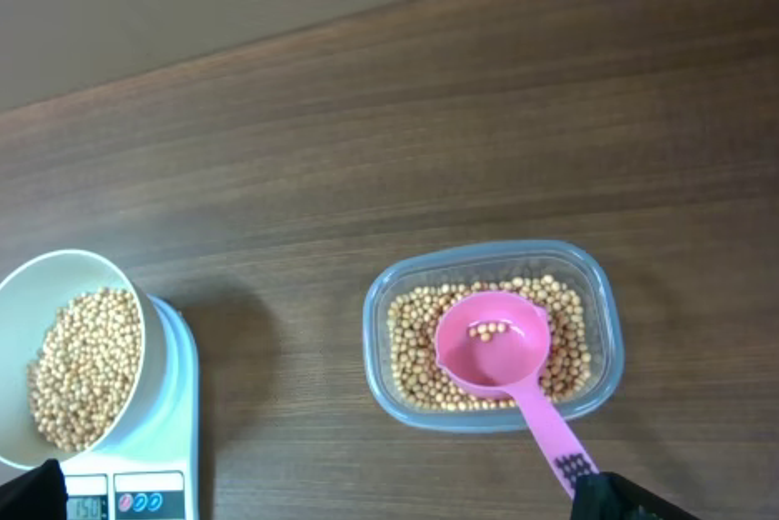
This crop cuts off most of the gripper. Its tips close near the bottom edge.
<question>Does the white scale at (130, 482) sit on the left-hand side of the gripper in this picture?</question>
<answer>yes</answer>
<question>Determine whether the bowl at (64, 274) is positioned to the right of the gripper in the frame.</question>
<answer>no</answer>
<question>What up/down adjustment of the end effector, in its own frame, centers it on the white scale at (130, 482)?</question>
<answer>Shift 10.0 inches down.</answer>
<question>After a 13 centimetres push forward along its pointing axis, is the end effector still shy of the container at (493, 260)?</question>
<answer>yes</answer>
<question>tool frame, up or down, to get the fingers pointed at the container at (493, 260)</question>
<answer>Move down.</answer>
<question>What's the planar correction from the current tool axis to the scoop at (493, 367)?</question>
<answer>It's 4.5 inches right and 5.1 inches down in the gripper's frame.</answer>
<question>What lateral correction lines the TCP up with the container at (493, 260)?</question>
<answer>Looks like 4.4 inches right.</answer>
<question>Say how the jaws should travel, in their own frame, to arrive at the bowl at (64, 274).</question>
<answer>The fingertips will meet the bowl at (64, 274) after a gripper-frame move of 8.8 inches left, 3.8 inches down and 13.6 inches forward.</answer>
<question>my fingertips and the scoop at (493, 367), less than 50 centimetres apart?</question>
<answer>yes</answer>
